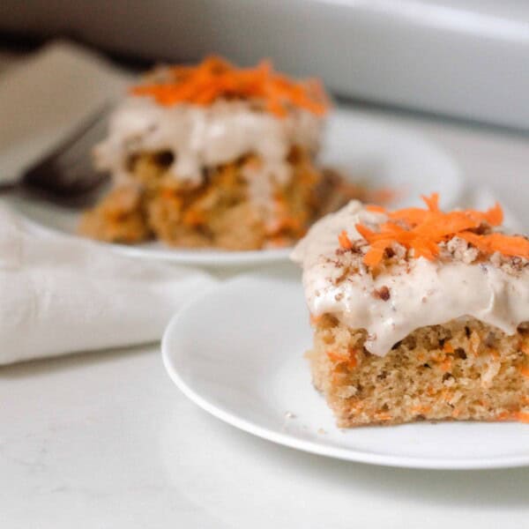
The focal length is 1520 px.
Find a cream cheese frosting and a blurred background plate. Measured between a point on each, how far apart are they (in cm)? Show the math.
Cream cheese frosting: pixel (205, 137), depth: about 52.2 cm
Blurred background plate: pixel (345, 152), depth: about 60.2 cm
Gap in the image plane: about 5.2 cm
Depth gap = 60.2 - 52.2 = 8.0 cm
Total distance = sqrt(gap in the image plane^2 + depth gap^2) = sqrt(5.2^2 + 8.0^2) = 9.5 cm
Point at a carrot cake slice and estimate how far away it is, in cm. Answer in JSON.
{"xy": [215, 160], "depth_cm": 52.6}
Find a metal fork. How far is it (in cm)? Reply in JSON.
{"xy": [69, 166], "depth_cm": 56.2}
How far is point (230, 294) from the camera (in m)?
0.463
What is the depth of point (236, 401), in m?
0.413
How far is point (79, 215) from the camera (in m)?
0.547
